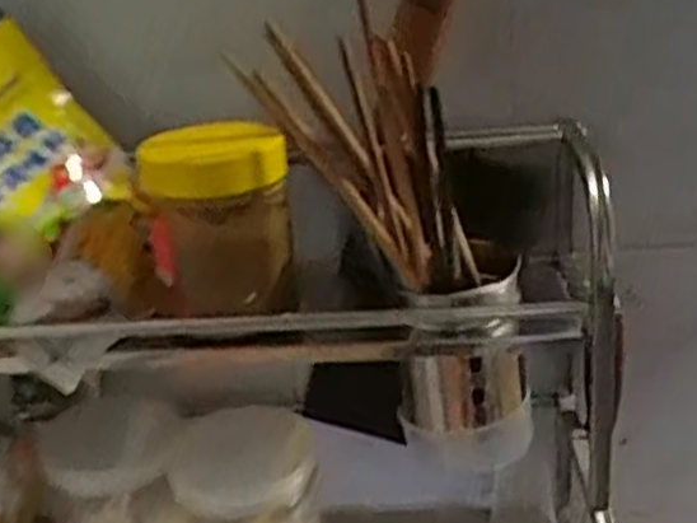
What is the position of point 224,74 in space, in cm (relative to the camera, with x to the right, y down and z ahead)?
(-7.9, -11.9, 58.6)

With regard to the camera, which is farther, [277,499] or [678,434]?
[678,434]

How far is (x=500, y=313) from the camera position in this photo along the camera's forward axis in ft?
1.601

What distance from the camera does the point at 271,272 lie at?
0.503 m

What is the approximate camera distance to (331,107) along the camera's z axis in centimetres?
48.8

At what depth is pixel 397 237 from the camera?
487 mm

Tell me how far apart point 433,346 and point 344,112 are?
133 mm

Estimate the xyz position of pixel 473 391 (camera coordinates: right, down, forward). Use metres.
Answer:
(0.069, 0.072, 0.520)

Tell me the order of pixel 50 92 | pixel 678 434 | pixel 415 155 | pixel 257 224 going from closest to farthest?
pixel 415 155 → pixel 257 224 → pixel 50 92 → pixel 678 434

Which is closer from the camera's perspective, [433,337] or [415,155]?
[415,155]

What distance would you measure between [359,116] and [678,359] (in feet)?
1.221

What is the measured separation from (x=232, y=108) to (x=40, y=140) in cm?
12.9

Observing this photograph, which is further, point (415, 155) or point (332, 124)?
point (332, 124)

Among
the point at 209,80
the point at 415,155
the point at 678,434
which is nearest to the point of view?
the point at 415,155

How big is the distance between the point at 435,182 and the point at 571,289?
15.8 cm

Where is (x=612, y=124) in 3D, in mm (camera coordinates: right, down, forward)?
(150, -78, 536)

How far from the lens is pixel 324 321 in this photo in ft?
1.607

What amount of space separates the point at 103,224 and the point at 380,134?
0.169 meters

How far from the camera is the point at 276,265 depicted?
50.2cm

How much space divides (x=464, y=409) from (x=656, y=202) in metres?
0.293

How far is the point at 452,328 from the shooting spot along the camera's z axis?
49.9cm

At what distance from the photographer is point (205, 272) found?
0.503 m

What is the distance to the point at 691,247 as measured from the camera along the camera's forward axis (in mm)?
602
